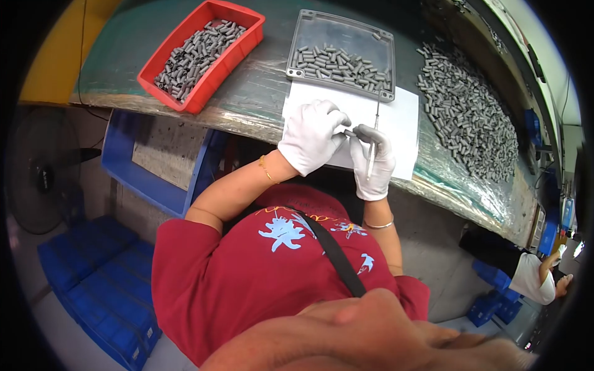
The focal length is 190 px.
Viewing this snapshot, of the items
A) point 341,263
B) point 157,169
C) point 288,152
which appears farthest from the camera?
point 157,169

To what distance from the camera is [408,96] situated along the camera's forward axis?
35.8 cm

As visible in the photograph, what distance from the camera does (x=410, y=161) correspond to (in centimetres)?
37.3

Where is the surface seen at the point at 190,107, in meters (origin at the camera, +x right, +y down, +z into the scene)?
(-0.191, -0.142, 0.286)

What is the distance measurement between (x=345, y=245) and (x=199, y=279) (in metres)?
0.183

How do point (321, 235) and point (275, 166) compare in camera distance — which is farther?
point (275, 166)

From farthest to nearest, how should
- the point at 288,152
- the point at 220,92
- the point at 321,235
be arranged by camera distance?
1. the point at 220,92
2. the point at 288,152
3. the point at 321,235

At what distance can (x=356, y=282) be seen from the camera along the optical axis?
0.203m

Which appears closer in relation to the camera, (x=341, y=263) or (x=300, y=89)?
(x=341, y=263)

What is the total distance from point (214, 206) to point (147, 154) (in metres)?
0.726

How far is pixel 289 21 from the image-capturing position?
31.8cm

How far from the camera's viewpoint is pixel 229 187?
0.993ft

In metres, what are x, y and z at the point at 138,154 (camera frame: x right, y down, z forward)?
(-0.798, -0.160, 0.712)

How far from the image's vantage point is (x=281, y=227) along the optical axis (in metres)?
0.225

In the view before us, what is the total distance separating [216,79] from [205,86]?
0.036 meters

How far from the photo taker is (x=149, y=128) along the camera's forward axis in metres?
0.687

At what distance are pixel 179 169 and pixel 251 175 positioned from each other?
594 millimetres

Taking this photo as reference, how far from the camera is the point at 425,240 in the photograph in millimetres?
1385

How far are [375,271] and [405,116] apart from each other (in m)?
0.341

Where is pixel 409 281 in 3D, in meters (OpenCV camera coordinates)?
(0.186, 0.157, 0.247)

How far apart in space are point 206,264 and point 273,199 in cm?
21.1

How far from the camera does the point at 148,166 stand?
712 mm
